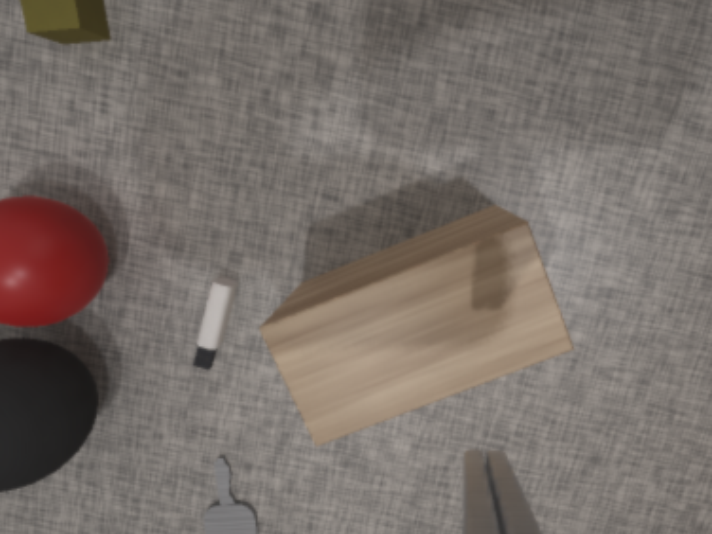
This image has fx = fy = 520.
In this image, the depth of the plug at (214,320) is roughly 25.7 centimeters.
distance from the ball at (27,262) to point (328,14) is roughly 16.2 centimeters
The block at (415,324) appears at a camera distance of 18.4 centimeters.
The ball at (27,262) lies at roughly 21.9 centimeters from the camera.
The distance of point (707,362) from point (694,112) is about 12.6 centimeters.
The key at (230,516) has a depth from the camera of 28.9 centimeters.
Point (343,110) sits 24.3 centimeters from the camera.
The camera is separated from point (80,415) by 24.8 centimeters.
